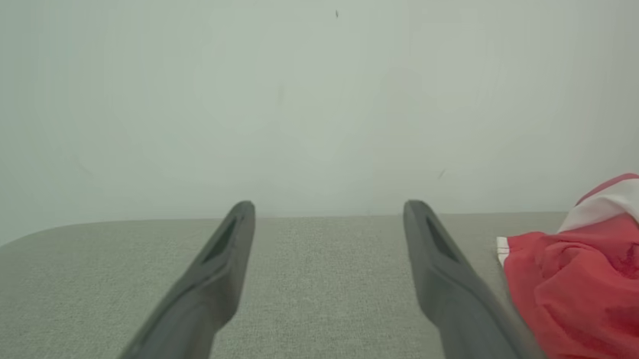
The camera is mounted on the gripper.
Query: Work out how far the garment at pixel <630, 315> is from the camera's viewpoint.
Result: Maybe 195 millimetres.
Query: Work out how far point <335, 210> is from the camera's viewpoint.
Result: Maybe 638 millimetres.
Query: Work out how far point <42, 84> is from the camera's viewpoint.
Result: Maybe 551 millimetres.
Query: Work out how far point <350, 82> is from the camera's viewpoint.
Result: Maybe 572 millimetres.
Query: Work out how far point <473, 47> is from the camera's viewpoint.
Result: Maybe 564 millimetres.
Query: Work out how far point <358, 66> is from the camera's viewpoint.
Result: Maybe 564 millimetres.
